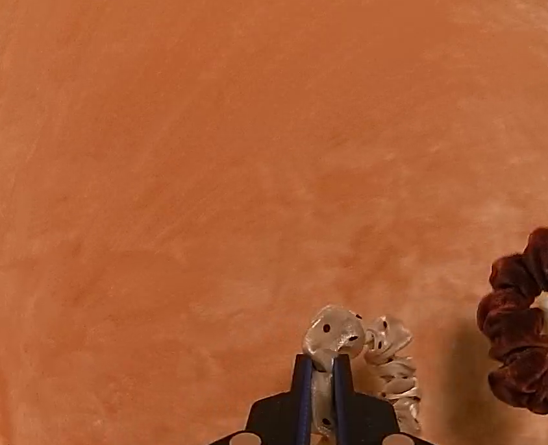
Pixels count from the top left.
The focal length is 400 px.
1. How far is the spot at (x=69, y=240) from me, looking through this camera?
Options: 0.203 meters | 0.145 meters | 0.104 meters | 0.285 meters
0.203 meters
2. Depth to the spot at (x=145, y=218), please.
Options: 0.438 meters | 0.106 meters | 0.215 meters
0.215 meters
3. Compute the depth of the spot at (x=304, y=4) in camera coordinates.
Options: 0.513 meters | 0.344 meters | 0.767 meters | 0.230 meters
0.344 meters
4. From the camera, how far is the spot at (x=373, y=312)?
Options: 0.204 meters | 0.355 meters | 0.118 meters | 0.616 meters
0.204 meters
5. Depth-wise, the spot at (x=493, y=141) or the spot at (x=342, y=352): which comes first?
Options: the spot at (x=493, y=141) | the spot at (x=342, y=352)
the spot at (x=342, y=352)
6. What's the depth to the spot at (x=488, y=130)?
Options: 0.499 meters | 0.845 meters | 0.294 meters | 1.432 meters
0.294 meters
